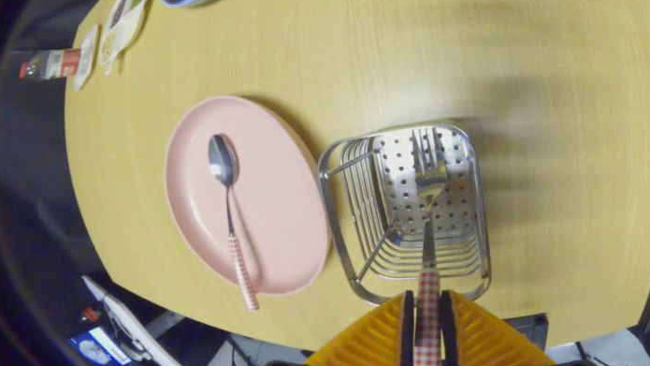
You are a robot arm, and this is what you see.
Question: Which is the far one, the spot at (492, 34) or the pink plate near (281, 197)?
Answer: The pink plate near (281, 197) lies farther out.

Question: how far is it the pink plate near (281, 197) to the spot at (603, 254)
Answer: It's about 0.291 metres.

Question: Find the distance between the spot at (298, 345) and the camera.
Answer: About 0.332 metres.

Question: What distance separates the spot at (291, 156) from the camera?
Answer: It's 0.252 metres away.

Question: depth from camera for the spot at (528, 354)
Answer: Around 0.067 metres.

